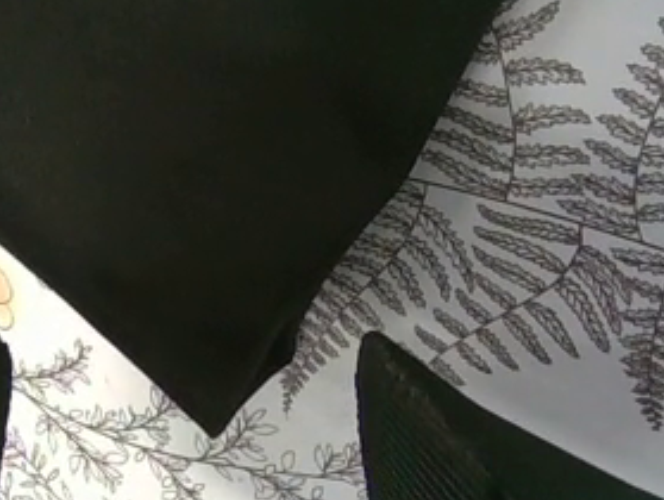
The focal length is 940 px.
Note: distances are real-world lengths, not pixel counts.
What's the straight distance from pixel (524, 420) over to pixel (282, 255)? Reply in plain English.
Estimated: 5.0cm.
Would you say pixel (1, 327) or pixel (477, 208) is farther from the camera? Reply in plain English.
pixel (1, 327)
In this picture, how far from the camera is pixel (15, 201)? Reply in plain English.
Maybe 17.8cm.
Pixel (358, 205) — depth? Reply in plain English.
It's 15.6cm away.
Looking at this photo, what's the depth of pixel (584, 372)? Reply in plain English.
The depth is 15.8cm.
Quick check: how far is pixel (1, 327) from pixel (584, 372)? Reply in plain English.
Approximately 13.4cm.
